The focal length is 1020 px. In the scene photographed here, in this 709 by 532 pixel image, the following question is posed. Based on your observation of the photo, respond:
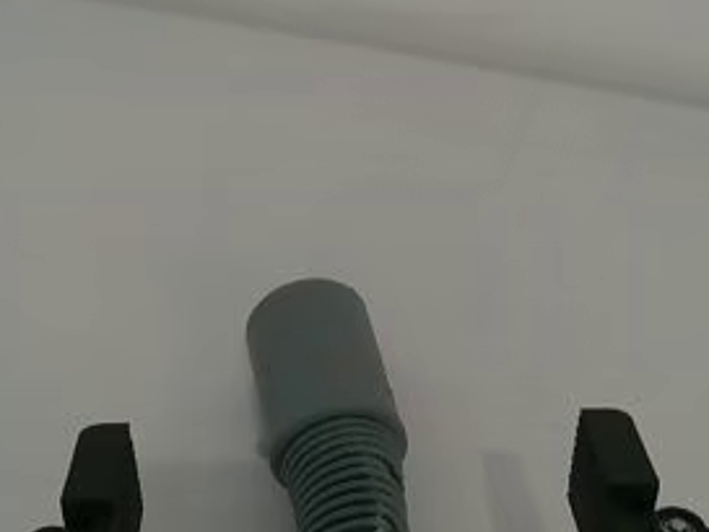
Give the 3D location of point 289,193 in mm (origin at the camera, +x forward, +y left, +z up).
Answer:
(303, 19, 21)

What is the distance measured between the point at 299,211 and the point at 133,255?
4.9cm

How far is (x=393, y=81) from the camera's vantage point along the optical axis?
13.66 inches

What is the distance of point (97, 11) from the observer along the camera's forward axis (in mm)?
378

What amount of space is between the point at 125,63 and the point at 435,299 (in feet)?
0.491

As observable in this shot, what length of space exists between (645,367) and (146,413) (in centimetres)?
12.5

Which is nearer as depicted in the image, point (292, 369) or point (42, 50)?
point (292, 369)

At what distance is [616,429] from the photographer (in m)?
0.174

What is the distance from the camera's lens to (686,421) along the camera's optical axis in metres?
0.247

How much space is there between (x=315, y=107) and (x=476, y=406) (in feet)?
0.422

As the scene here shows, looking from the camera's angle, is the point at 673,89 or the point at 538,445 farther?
the point at 673,89

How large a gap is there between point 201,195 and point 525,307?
100 millimetres

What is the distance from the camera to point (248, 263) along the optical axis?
0.281 m

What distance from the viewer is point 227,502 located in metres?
0.226

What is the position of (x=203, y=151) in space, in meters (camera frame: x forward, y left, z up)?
(0.316, 0.047, 0.035)

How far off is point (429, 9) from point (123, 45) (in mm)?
109

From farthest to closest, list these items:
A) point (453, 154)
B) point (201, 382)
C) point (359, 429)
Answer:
point (453, 154)
point (201, 382)
point (359, 429)

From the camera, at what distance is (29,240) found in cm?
28.6

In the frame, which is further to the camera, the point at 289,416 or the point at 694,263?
the point at 694,263

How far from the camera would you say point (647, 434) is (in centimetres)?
24.3

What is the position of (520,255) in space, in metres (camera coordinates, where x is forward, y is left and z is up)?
(0.287, -0.046, 0.003)

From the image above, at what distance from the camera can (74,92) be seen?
33.9 cm

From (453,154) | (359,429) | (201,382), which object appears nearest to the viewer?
(359,429)
